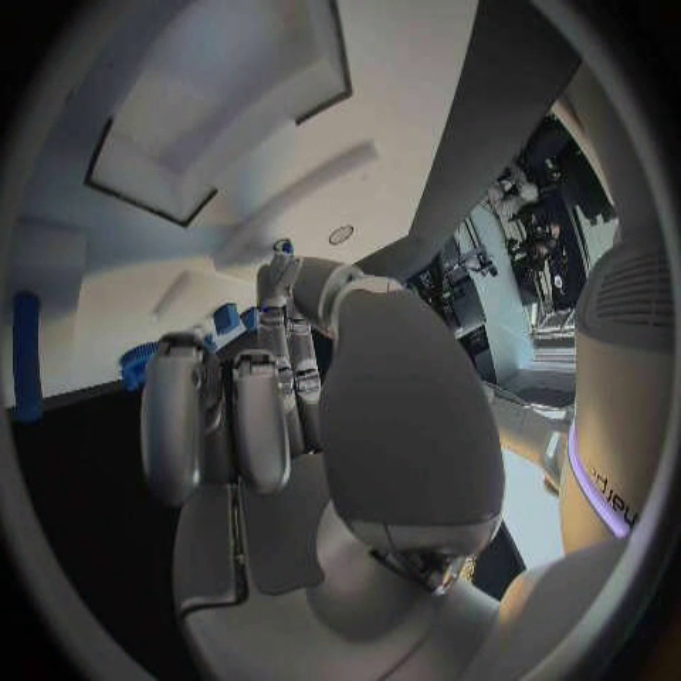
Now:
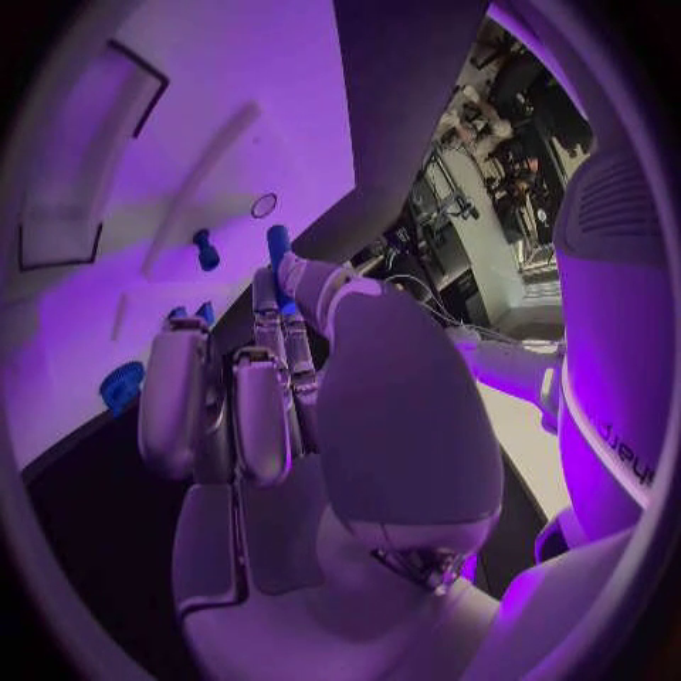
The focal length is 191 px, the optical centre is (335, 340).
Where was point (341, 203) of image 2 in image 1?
[391, 246]
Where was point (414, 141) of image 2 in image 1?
[465, 205]
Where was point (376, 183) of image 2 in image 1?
[423, 235]
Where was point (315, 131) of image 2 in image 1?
[402, 183]
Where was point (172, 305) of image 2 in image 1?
[226, 300]
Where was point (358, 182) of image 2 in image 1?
[412, 228]
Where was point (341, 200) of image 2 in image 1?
[392, 244]
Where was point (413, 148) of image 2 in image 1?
[461, 210]
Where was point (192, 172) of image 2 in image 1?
[303, 182]
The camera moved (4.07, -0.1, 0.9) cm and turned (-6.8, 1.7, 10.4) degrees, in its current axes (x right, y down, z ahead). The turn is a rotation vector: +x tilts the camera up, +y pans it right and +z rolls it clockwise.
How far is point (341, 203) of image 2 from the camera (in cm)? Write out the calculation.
Same point in image 1: (391, 246)
Lens distortion: too large to triangulate
Estimated depth ≈ 22.4 cm
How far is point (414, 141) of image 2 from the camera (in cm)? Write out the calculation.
Same point in image 1: (465, 205)
Lens distortion: too large to triangulate
Estimated depth ≈ 17.5 cm
